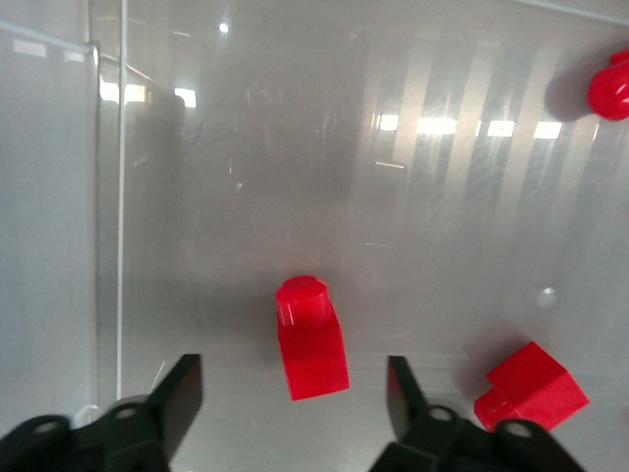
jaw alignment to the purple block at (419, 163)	Not in this picture.
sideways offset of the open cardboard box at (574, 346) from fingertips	No open cardboard box in this image.
required end effector move to reach the red block at (311, 339)	7 millimeters right / 12 millimeters up / 21 millimeters forward.
